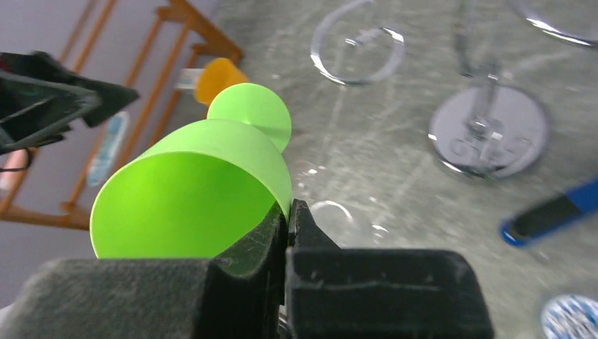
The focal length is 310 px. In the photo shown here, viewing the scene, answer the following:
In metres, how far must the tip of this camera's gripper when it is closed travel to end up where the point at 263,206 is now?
0.032

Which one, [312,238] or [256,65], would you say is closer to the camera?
[312,238]

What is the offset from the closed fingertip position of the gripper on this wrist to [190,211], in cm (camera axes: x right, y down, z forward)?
(-5.5, 0.4, 1.3)

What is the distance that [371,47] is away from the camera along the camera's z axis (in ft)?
1.886

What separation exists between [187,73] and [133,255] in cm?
71.9

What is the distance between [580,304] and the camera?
0.282 meters

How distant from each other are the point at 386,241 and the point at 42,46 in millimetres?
761

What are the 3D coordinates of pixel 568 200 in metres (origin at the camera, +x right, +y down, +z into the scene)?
(0.283, 0.034, 0.324)

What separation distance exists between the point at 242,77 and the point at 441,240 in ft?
1.334

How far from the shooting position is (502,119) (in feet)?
1.336

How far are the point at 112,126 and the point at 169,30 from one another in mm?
266

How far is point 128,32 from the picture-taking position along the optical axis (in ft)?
2.414

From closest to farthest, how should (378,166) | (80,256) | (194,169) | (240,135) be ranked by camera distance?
(240,135)
(194,169)
(378,166)
(80,256)

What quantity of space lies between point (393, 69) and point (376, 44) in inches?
2.78

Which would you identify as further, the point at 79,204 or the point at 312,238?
the point at 79,204

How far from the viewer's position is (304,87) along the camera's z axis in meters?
0.627

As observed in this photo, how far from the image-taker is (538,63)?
425mm

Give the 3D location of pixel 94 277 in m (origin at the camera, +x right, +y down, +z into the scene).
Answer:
(-0.023, 0.012, 0.033)

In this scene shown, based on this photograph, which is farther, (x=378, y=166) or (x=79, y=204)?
(x=79, y=204)

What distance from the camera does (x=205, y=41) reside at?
745mm

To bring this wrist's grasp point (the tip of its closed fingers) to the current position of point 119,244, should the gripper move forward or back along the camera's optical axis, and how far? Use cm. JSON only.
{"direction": "back", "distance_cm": 2.0}

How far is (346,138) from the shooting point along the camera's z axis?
1.777 ft

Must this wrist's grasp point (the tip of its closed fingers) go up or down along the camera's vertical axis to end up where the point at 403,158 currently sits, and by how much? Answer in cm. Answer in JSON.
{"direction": "up", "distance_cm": 3.4}

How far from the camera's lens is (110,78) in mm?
722

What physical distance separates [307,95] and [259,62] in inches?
7.37

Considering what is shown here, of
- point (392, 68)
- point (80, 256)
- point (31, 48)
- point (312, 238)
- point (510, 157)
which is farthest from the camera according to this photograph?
point (80, 256)

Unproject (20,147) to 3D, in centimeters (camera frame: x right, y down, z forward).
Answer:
(-25.2, -1.8, 26.8)
